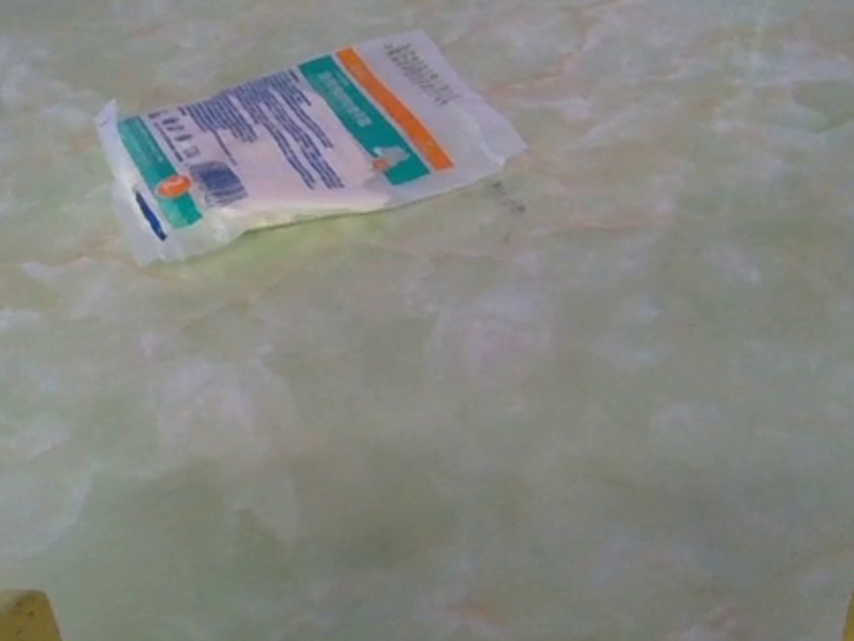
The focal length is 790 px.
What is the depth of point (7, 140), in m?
0.28
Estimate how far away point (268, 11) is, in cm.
33.0
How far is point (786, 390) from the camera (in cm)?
19.3
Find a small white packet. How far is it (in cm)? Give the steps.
Position in the image: (374, 126)
Edge pixels: (117, 188), (484, 100)
Size in the image = √((484 - 117)² + (188 - 100)²) = 377 px
Physical size ≈ 12.5 cm
Depth = focal length × physical size / size in the image = 790 × 12.5 / 377 = 26.2 cm
